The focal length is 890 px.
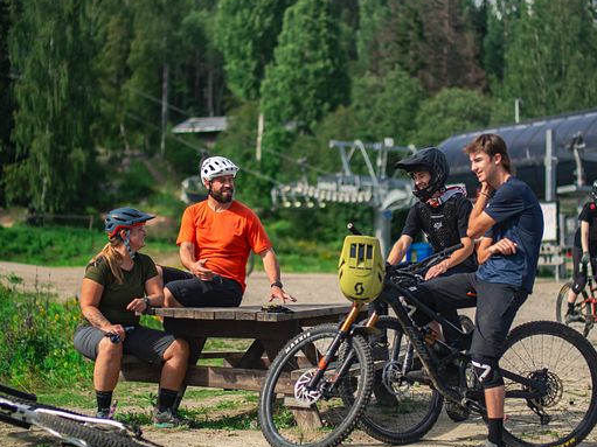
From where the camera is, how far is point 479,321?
5637 mm

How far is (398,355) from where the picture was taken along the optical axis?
19.8 feet

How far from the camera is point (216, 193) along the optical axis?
740 centimetres

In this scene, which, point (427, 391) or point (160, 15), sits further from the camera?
point (160, 15)

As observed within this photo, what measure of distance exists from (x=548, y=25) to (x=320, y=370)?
59477 millimetres

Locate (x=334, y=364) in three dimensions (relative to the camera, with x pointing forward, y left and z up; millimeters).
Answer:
(5743, -235, -916)

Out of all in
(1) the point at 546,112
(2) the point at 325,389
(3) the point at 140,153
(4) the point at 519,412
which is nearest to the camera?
(2) the point at 325,389

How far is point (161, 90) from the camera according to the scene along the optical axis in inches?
3108

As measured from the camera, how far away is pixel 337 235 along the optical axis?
55.4 m

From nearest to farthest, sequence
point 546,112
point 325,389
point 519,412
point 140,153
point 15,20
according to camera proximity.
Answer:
point 325,389 → point 519,412 → point 15,20 → point 546,112 → point 140,153

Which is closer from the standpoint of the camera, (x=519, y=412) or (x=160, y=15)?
(x=519, y=412)

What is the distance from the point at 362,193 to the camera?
1648 inches

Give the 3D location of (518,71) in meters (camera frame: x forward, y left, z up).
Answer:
(62.79, -15.63, 10.82)

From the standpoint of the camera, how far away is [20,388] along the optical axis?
29.1ft

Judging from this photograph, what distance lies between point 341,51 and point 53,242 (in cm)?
3701

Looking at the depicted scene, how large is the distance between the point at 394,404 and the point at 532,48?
59.2 m

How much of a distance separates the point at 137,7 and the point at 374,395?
70.9 m

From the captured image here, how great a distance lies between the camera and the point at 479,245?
5.75 m

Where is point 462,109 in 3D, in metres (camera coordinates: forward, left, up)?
(61.10, -11.30, 7.92)

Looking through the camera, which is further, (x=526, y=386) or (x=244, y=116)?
(x=244, y=116)

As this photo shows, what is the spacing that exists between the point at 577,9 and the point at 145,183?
32.9 m

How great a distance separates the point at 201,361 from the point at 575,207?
29209 millimetres

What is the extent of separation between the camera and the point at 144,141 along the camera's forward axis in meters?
72.5
